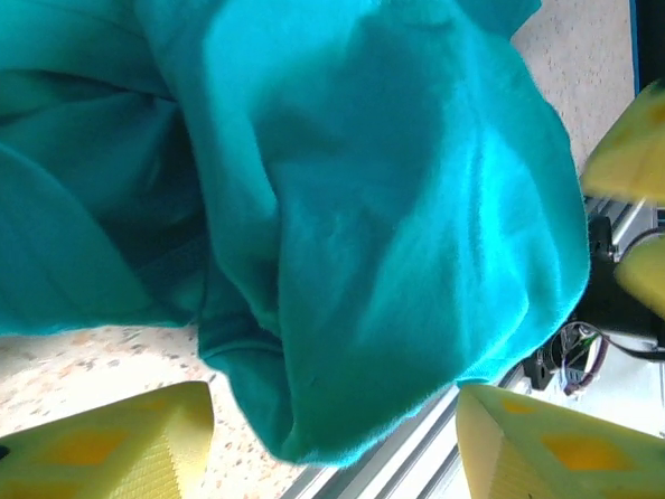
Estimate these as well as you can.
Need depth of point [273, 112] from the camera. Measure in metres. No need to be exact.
Roughly 0.10 m from the viewpoint.

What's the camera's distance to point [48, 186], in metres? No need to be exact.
Looks like 0.10 m.

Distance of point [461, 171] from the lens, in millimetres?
The camera is 100 mm from point [461, 171].

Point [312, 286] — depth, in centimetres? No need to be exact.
Roughly 9 cm.

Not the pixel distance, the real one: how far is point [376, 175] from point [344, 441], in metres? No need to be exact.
I'd say 0.06 m.

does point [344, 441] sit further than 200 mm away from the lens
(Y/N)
N.

